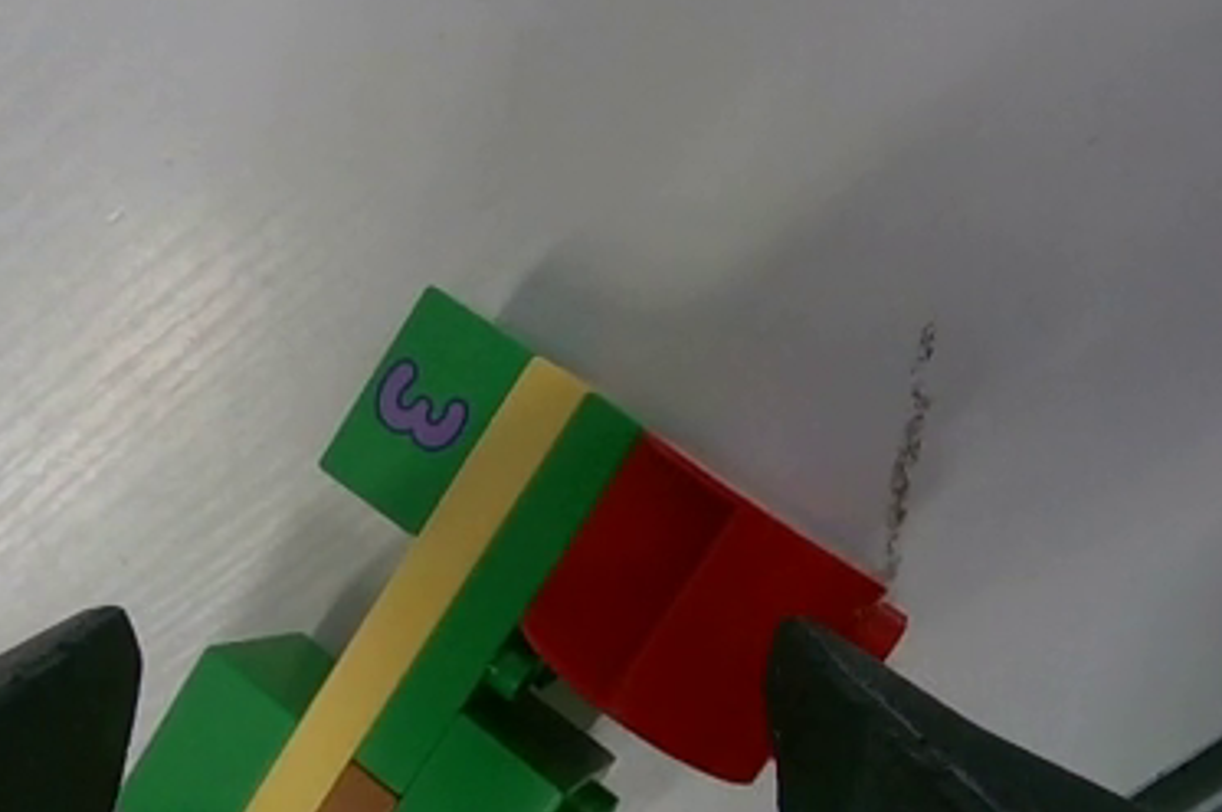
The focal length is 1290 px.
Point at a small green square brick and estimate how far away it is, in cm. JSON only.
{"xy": [447, 374], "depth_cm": 18.5}
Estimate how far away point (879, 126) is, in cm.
20.3
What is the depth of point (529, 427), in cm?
17.9
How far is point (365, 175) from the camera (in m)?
0.214
